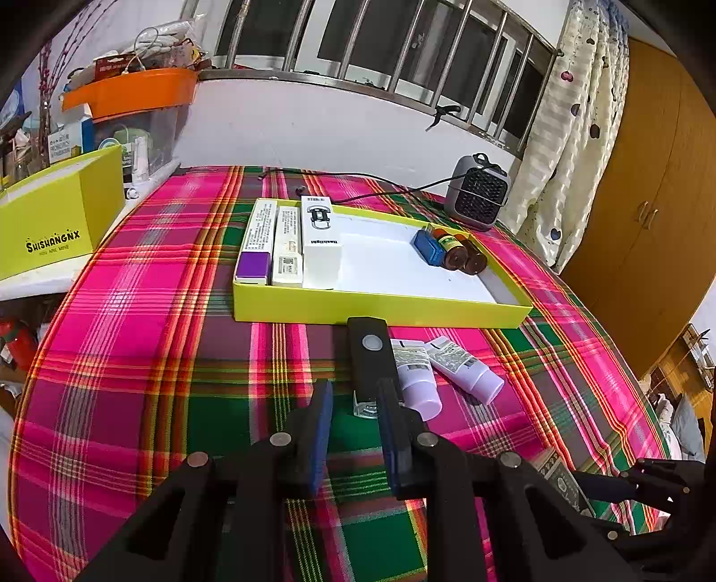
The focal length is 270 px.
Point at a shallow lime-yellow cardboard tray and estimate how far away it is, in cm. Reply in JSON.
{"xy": [381, 309], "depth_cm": 20.2}
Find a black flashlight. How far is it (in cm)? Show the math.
Location: (372, 354)
Edges: (350, 369), (396, 365)
Size in pixels = √((396 − 350)² + (369 − 365)²) = 46 px
True size ≈ 2.8 cm
Depth = focal length × true size ÷ size in pixels = 270 × 2.8 ÷ 46 = 16.4 cm
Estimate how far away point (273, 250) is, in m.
0.200
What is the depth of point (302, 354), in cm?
18.0
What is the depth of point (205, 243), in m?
0.242
